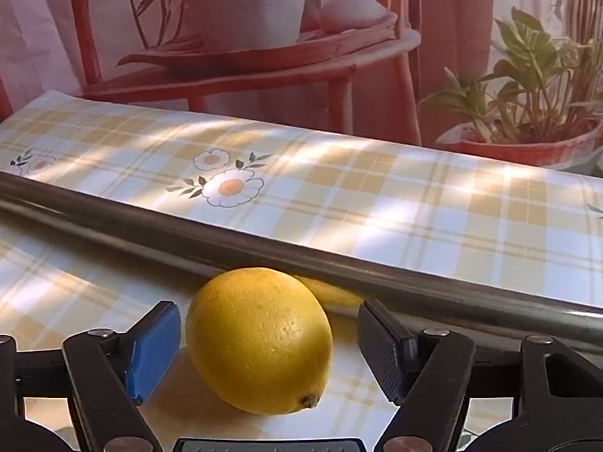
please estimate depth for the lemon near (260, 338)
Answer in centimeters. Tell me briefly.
The camera is separated from the lemon near (260, 338) by 16.4 centimeters.
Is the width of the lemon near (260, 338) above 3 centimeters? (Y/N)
Y
